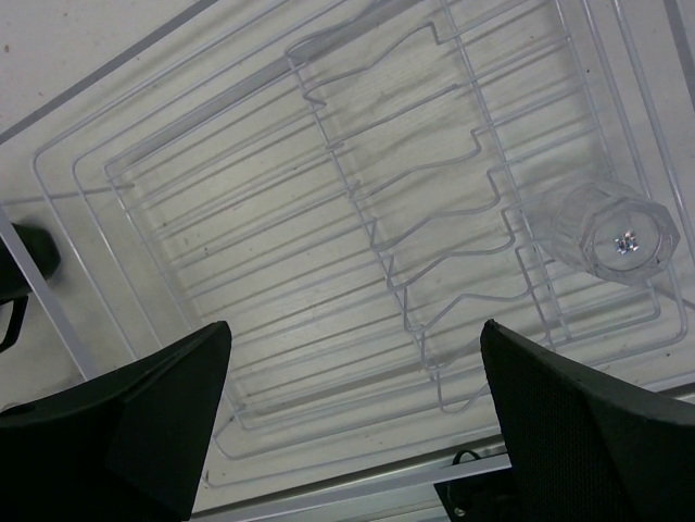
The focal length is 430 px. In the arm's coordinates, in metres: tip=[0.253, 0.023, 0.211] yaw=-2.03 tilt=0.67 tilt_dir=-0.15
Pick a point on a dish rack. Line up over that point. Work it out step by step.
Dish rack: pixel (319, 179)
Going straight down, the gripper lands at: (414, 230)
Offset right in the image ≈ -0.077 m
Offset up in the image ≈ 0.039 m
Image right, in the arm's axes = (cos(yaw), sin(yaw)) = (cos(-2.03), sin(-2.03)) = (-0.443, -0.896)
Image up, in the arm's axes = (-sin(yaw), cos(yaw)) = (0.896, -0.443)
Move = offset right × image right + offset up × image up = -0.077 × (-0.443, -0.896) + 0.039 × (0.896, -0.443) = (0.069, 0.052) m
Target = tip + move = (0.253, 0.023) + (0.069, 0.052) = (0.322, 0.075) m
Length of the move = √(0.069² + 0.052²) = 0.086 m
Lined up before moving (within 0.02 m)? 0.086 ≥ 0.02, so no
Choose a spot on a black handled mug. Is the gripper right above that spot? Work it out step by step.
Black handled mug: pixel (15, 290)
Going straight down, the gripper lands at: (414, 230)
Offset right in the image ≈ -0.346 m
Offset up in the image ≈ -0.057 m
Image right, in the arm's axes = (cos(yaw), sin(yaw)) = (cos(-2.03), sin(-2.03)) = (-0.443, -0.896)
Image up, in the arm's axes = (-sin(yaw), cos(yaw)) = (0.896, -0.443)
Move = offset right × image right + offset up × image up = -0.346 × (-0.443, -0.896) + (-0.057) × (0.896, -0.443) = (0.102, 0.335) m
Target = tip + move = (0.253, 0.023) + (0.102, 0.335) = (0.355, 0.358) m
Length of the move = √(0.102² + 0.335²) = 0.350 m
Lined up (within 0.02 m)? 0.350 ≥ 0.02, so no
